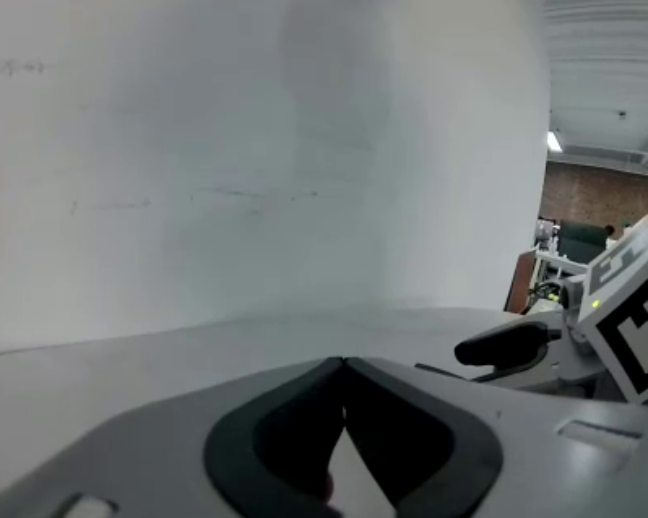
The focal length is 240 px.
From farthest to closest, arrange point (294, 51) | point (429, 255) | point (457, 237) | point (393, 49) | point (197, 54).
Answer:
point (457, 237) → point (429, 255) → point (393, 49) → point (294, 51) → point (197, 54)

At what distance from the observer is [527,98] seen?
706 mm

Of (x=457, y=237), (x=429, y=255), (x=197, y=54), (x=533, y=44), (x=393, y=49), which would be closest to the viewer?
(x=197, y=54)

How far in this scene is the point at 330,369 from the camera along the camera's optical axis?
0.098 metres

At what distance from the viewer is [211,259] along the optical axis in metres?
0.293

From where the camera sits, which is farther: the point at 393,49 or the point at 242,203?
the point at 393,49

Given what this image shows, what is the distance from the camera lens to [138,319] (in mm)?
262

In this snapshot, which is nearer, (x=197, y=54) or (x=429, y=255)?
(x=197, y=54)

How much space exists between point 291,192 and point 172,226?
0.507 ft

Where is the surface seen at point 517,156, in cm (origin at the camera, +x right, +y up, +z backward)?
(75.3, 39.3, -74.4)

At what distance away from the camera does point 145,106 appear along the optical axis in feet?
0.656

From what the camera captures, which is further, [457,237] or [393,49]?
[457,237]

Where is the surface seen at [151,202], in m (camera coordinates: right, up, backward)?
(-0.190, 0.060, -0.237)

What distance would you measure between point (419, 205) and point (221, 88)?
41.0 centimetres

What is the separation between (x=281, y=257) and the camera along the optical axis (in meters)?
0.345

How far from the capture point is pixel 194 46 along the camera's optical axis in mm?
200

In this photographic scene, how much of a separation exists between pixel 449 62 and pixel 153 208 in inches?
24.73

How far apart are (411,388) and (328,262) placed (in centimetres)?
31.9

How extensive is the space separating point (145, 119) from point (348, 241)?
32.4cm

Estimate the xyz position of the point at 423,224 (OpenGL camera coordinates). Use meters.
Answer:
(0.214, 0.073, -0.500)

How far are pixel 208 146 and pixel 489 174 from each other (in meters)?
0.751

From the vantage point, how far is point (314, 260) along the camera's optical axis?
376 mm

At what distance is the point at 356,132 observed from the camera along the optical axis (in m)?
0.345
